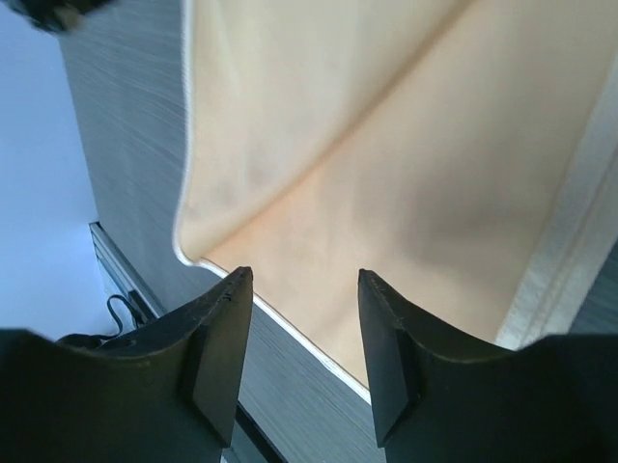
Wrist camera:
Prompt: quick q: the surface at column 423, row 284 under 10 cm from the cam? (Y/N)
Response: N.

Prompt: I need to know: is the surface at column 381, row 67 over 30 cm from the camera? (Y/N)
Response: N.

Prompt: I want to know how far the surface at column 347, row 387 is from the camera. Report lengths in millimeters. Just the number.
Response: 235

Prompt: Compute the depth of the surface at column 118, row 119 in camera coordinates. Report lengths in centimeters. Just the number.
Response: 41.4

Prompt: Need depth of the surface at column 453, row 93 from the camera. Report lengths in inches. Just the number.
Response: 5.2

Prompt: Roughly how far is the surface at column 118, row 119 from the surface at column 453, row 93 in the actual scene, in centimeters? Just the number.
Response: 39.3

